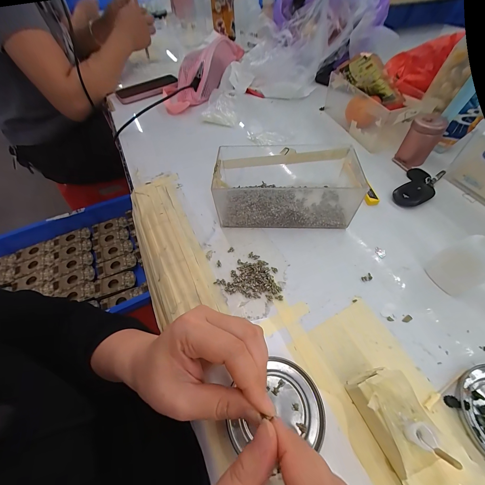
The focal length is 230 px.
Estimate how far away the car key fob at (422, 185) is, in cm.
34.4
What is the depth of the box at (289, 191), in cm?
32.1
